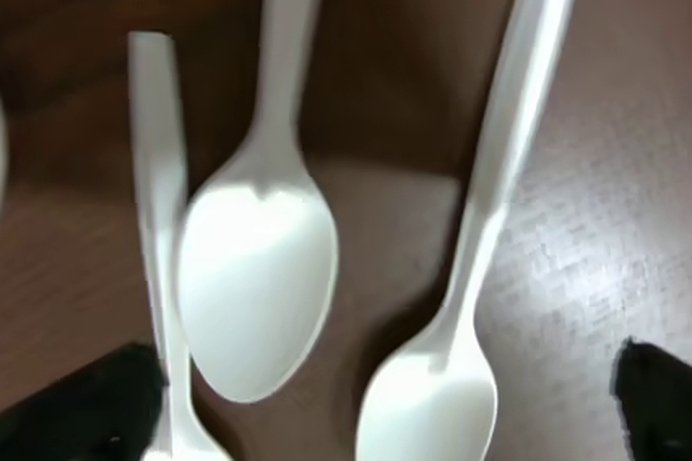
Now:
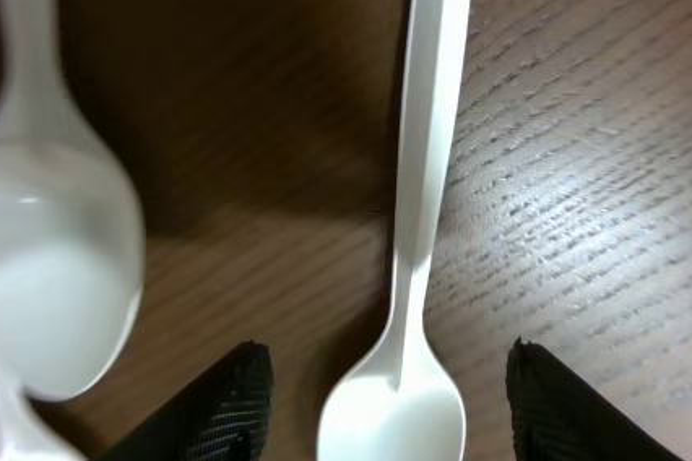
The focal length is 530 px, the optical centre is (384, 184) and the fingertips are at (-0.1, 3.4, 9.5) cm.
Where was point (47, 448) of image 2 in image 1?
[208, 448]
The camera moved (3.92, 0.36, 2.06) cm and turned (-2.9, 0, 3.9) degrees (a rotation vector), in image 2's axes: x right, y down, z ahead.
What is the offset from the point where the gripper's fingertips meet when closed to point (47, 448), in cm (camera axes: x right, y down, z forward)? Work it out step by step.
Same point in image 1: (208, 448)
Lens distortion: small
Corrected for the turn = (208, 448) rotated by (2.9, 0, -3.9) degrees = (229, 426)
Shift in x = 229 - 47 = 182 px
Pixels from centre = 229 - 384 = -155 px
Depth = (focal length · move right - pixels from centre · move ahead) / shift = (530 · 3.92 - (-155) · 2.06) / 182 = (2077.6 - (-319.3)) / 182 = 2396.9 / 182 = 13.2 cm
Right of the camera ≈ -8.5 cm
Down from the camera ≈ 6.7 cm
From the fingertips = (right, down, depth) - fingertips = (-8.5, 6.7, 13.2) - (-0.1, 3.4, 9.5) = (-8.4, 3.3, 3.7) cm
Would closing now pinch that exact spot? no
